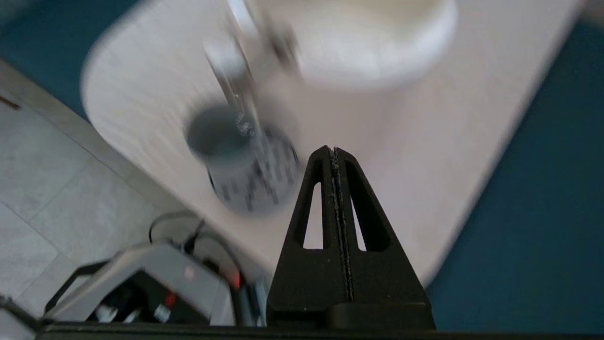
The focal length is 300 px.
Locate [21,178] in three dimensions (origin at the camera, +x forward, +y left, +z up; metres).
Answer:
(1.318, 1.217, -0.037)

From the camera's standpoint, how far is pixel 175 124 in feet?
1.650

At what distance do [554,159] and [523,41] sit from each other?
1.160 feet

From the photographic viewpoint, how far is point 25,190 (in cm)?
130.1

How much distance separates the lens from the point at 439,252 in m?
0.427

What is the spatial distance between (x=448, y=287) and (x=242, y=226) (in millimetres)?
497

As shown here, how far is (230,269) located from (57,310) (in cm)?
51.7

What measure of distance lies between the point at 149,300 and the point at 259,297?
351 millimetres

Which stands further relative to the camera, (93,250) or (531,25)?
(93,250)

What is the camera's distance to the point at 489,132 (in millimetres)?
484

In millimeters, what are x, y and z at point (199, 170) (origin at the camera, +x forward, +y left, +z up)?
(475, 159, 0)

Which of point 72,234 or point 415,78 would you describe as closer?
point 415,78

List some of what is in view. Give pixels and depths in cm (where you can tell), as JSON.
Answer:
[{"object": "cup", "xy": [222, 142], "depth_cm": 33.5}, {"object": "tap", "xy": [236, 89]}]

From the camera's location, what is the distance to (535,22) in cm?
54.5

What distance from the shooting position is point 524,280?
2.131 feet

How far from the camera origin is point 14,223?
4.126 ft

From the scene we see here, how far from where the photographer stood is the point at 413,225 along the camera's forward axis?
44.0 centimetres
